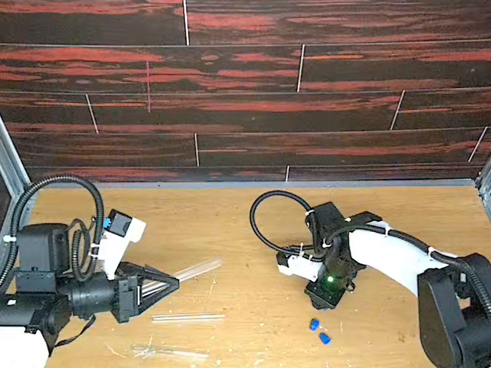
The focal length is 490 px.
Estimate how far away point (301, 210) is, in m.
0.88
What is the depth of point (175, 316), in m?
0.98
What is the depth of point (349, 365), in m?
0.93
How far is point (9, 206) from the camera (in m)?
1.24
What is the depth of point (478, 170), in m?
1.24
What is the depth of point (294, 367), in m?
0.92
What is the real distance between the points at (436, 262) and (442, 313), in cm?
7.2
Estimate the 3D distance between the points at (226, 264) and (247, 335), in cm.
17.0
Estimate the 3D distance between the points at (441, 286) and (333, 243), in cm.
22.3
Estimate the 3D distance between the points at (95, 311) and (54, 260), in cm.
9.3
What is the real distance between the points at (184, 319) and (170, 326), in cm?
3.2
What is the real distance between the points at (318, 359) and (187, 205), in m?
0.48
